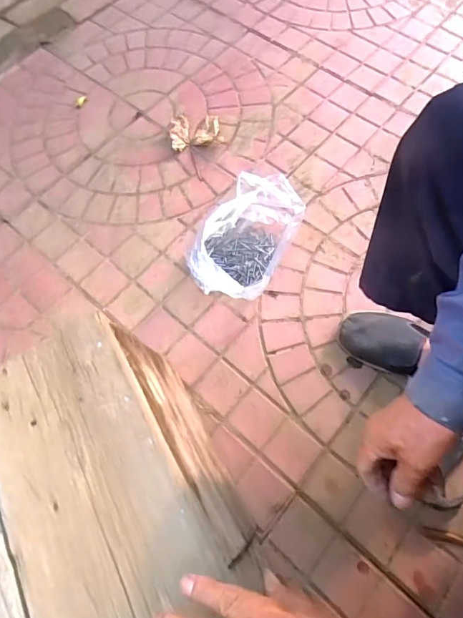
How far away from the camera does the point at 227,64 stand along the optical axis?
41.48 inches

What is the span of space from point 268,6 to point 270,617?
1.354 meters

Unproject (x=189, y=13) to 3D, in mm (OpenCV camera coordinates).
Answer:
(-114, -809, 1114)

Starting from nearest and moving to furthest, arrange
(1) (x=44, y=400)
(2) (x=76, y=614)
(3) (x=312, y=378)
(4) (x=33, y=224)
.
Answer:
(2) (x=76, y=614)
(1) (x=44, y=400)
(3) (x=312, y=378)
(4) (x=33, y=224)

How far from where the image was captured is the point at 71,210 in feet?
3.086

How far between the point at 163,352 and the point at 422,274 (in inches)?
18.52

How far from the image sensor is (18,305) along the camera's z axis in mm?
870

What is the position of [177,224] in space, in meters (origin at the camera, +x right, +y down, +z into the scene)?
(-0.114, -0.183, 0.908)

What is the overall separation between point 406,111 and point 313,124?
22.8 centimetres

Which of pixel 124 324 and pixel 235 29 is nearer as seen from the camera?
pixel 124 324

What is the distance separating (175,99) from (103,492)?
3.017ft

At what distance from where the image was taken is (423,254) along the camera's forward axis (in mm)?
534

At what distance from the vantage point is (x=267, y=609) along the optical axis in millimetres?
333

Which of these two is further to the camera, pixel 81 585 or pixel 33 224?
pixel 33 224

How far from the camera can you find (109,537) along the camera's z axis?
1.401 feet

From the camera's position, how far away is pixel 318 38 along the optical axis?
1.088 metres

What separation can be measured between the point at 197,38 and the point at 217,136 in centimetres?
33.6

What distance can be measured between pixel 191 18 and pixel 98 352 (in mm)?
1036

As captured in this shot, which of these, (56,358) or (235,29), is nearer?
(56,358)

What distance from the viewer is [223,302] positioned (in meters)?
0.824

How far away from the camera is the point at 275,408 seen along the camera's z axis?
2.433 ft

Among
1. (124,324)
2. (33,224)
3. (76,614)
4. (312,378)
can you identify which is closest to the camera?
(76,614)

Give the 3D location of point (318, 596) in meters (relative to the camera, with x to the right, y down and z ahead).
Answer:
(0.125, 0.406, 0.637)
